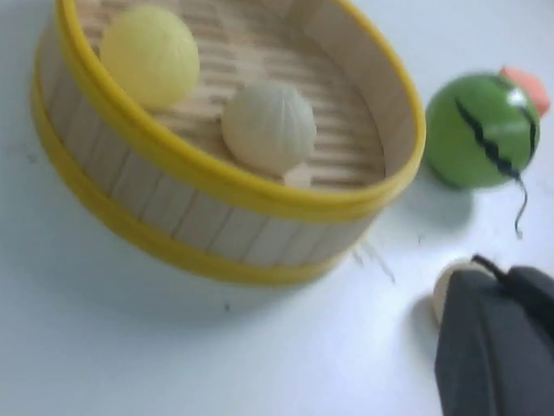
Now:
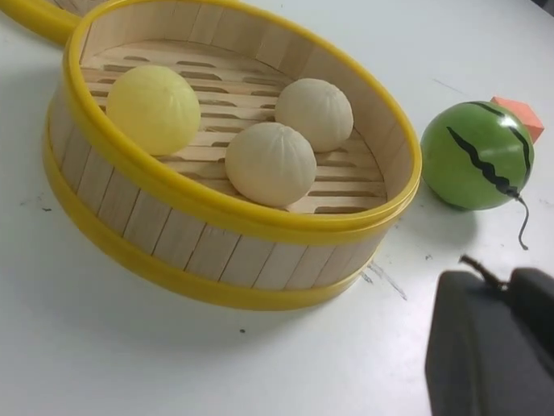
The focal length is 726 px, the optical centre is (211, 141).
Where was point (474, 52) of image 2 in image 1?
[488, 11]
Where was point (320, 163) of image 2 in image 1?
[320, 130]
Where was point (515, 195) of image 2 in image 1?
[516, 177]
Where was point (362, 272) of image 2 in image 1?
[354, 251]
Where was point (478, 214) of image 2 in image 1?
[476, 195]
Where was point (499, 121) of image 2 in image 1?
[508, 95]
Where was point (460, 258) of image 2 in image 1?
[451, 234]
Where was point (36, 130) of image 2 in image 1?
[24, 65]
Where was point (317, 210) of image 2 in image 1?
[312, 179]
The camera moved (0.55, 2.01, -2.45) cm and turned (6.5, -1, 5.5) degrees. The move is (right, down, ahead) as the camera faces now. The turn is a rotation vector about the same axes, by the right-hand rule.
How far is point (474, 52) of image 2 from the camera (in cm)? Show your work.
Same point in image 1: (488, 11)
Lens distortion: small
Corrected for the turn = (488, 11) rotated by (-6.5, 1, -5.5) degrees = (488, 68)
Disparity in y = 68 - 52 = 16 px
Pixels from centre = 68 - 141 = -73 px
Depth = (focal length × move down - pixels from centre × move ahead) / disparity = (726 × 2.01 - (-73) × (-2.45)) / 16 = (1459.26 - 178.85) / 16 = 1280.41 / 16 = 80.0 cm
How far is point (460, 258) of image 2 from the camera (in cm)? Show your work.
Same point in image 1: (451, 234)
Lens distortion: small
Corrected for the turn = (451, 234) rotated by (-6.5, 1, -5.5) degrees = (482, 295)
Disparity in y = 295 - 258 = 37 px
Pixels from centre = 295 - 141 = 154 px
Depth = (focal length × move down - pixels from centre × move ahead) / disparity = (726 × 2.01 - 154 × (-2.45)) / 37 = (1459.26 - (-377.3)) / 37 = 1836.56 / 37 = 49.6 cm
